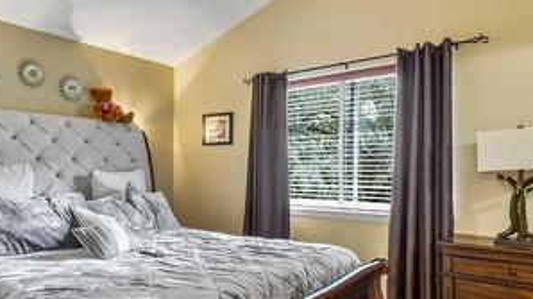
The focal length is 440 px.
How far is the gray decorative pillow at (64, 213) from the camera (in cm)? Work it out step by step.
Edges: (54, 193), (78, 246)
True size ≈ 38.6 cm
Size in the image = √((78 − 54)² + (246 − 193)²) = 58 px
Depth = focal length × true size ÷ size in the image = 440 × 38.6 ÷ 58 = 292.8 cm
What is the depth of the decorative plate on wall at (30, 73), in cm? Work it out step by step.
Edges: (30, 58), (30, 87)
True size ≈ 23.4 cm
Size in the image = 87 − 58 = 29 px
Depth = focal length × true size ÷ size in the image = 440 × 23.4 ÷ 29 = 355.0 cm
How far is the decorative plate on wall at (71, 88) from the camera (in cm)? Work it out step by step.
Edges: (71, 75), (71, 101)
True size ≈ 23.2 cm
Size in the image = 101 − 75 = 26 px
Depth = focal length × true size ÷ size in the image = 440 × 23.2 ÷ 26 = 392.6 cm
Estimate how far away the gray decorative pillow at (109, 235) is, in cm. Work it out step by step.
Edges: (73, 227), (138, 247)
True size ≈ 38.6 cm
Size in the image = √((138 − 73)² + (247 − 227)²) = 68 px
Depth = focal length × true size ÷ size in the image = 440 × 38.6 ÷ 68 = 249.8 cm
